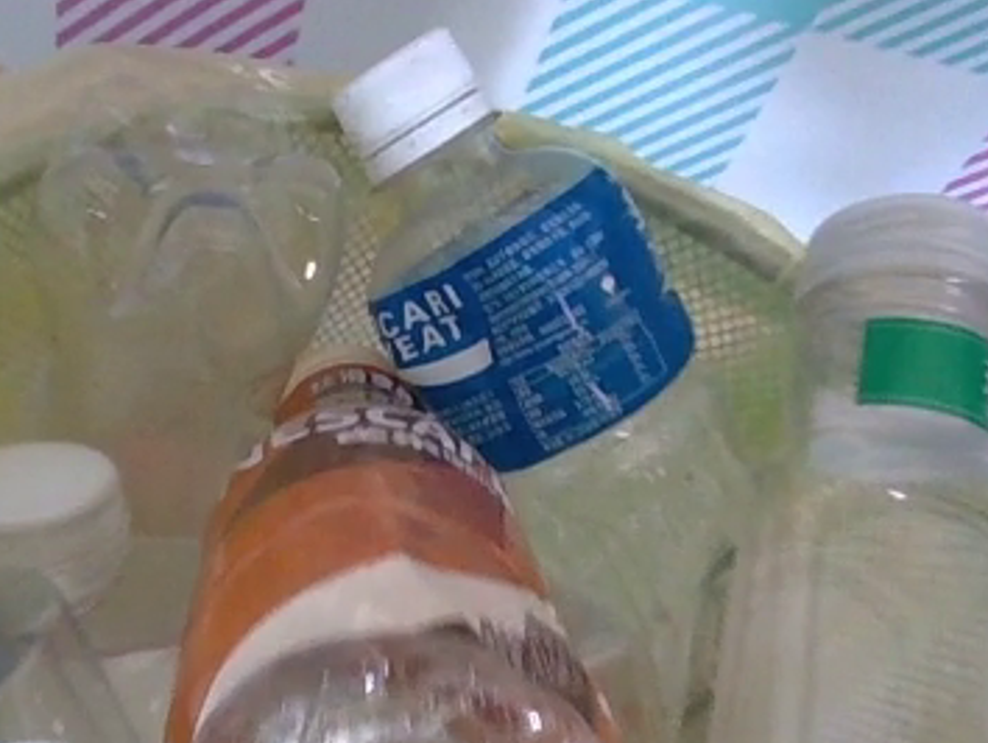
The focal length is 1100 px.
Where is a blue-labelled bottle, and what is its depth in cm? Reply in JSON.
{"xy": [537, 319], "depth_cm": 22.3}
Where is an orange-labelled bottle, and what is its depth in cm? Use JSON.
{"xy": [369, 615], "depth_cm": 12.7}
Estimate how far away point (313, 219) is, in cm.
21.7
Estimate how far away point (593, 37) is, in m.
0.392
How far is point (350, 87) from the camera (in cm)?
23.1
